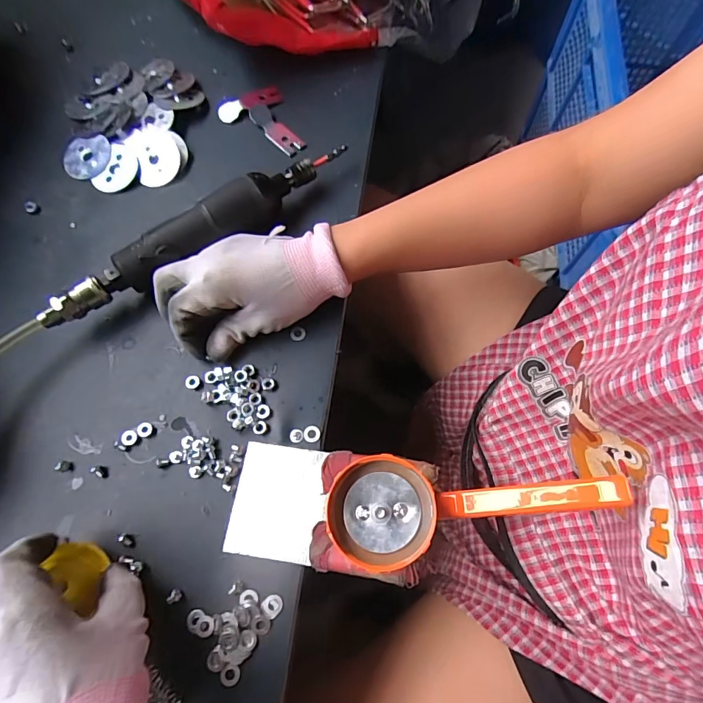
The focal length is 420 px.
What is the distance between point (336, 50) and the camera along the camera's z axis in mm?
435

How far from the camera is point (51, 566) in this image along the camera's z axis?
0.263 meters

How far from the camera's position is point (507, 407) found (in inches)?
13.26

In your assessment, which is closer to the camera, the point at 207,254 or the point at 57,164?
the point at 207,254

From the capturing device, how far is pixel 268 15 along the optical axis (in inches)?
17.70

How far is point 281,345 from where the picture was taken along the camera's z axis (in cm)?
33.8

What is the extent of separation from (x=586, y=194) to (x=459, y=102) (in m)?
1.021

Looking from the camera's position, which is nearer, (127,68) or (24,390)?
(24,390)

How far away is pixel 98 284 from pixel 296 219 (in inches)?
6.48

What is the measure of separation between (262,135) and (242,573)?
0.381m

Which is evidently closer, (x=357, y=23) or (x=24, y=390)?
(x=24, y=390)

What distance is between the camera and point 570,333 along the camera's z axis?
11.63 inches

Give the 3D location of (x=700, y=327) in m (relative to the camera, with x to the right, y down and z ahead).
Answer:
(0.126, -0.008, 0.145)

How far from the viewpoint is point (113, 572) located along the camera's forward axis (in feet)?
0.860

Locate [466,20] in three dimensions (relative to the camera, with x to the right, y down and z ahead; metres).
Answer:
(0.143, -0.409, 0.535)

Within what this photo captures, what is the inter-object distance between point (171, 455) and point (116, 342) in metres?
0.108

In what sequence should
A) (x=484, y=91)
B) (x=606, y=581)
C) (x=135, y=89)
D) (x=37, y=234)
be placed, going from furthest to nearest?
(x=484, y=91)
(x=135, y=89)
(x=37, y=234)
(x=606, y=581)

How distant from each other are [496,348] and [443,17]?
15.96 inches

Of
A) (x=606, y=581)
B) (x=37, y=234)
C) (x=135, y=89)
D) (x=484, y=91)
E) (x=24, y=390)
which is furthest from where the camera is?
(x=484, y=91)

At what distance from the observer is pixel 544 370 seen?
1.027ft

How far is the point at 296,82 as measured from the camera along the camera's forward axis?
0.447 metres

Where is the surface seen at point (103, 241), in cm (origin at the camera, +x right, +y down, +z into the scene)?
(-21.2, -9.3, 37.8)

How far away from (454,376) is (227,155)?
1.042ft
